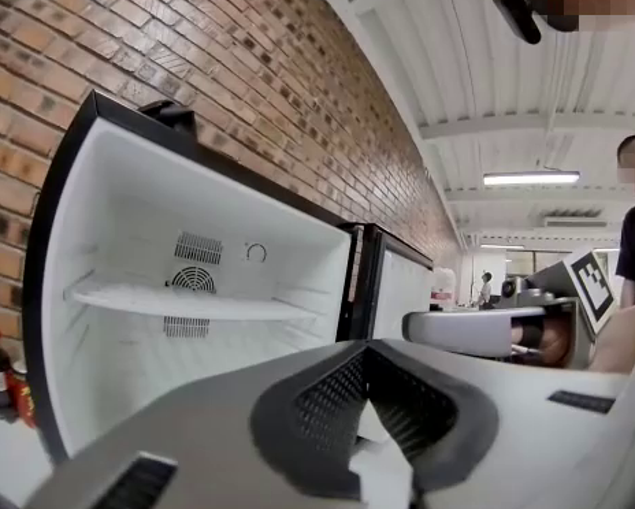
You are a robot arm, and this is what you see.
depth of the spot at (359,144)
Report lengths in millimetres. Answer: 990 mm.
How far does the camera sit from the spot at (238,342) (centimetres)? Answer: 45.2 cm.
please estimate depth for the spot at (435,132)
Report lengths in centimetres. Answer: 186.1 cm.
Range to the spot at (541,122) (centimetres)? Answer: 108.3 cm.
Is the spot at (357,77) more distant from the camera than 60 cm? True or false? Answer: True.
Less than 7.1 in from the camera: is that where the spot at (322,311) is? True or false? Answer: False.
